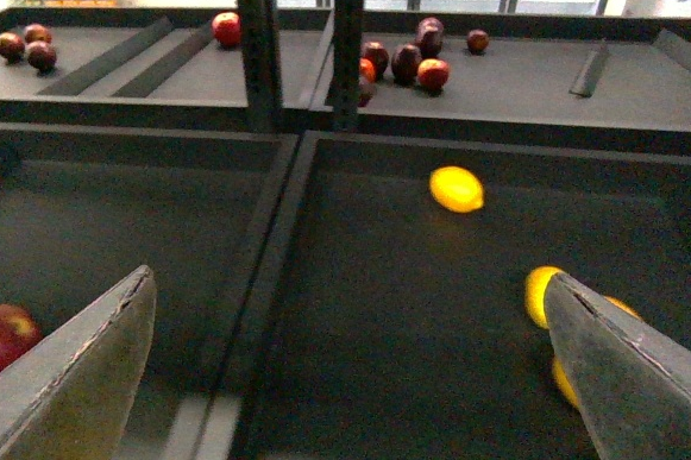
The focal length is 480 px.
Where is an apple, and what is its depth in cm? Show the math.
Pixel: (433, 74)
Edge pixels: (417, 72), (447, 78)
Apparent size = √((447 − 417)² + (78 − 72)²) = 31 px
Real size ≈ 7.2 cm
Depth = focal length × real size ÷ apparent size = 480 × 7.2 ÷ 31 = 111.5 cm
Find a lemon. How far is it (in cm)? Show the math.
Pixel: (454, 186)
Edge pixels: (431, 190), (482, 190)
Apparent size = 482 − 431 = 51 px
Real size ≈ 8.0 cm
Depth = focal length × real size ÷ apparent size = 480 × 8.0 ÷ 51 = 75.3 cm
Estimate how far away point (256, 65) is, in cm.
80.4
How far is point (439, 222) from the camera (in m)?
0.741
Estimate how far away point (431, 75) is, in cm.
111.1
